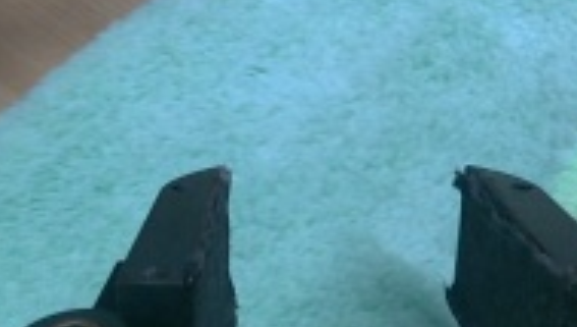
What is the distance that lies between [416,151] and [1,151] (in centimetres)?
10.4

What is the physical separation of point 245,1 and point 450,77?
0.205 feet

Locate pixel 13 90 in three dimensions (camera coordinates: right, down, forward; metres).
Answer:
(-0.078, -0.021, 0.188)

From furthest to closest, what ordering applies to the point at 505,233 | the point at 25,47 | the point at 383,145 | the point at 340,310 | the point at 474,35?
the point at 25,47, the point at 474,35, the point at 383,145, the point at 340,310, the point at 505,233

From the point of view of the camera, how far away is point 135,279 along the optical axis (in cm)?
7.0

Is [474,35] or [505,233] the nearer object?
[505,233]

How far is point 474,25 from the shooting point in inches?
6.44

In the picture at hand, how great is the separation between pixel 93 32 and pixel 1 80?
30 millimetres

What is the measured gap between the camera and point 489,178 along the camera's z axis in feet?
0.302

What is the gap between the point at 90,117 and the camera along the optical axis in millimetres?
170

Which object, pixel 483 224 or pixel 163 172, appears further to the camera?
pixel 163 172

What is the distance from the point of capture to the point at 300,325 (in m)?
0.109

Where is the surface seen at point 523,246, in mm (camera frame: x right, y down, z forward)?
(27, 10, 77)

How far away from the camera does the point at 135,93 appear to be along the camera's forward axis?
0.565 feet

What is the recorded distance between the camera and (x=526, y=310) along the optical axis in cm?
7.7

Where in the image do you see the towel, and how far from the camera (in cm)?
[285, 65], 16.9 cm

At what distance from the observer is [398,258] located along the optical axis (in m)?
0.116
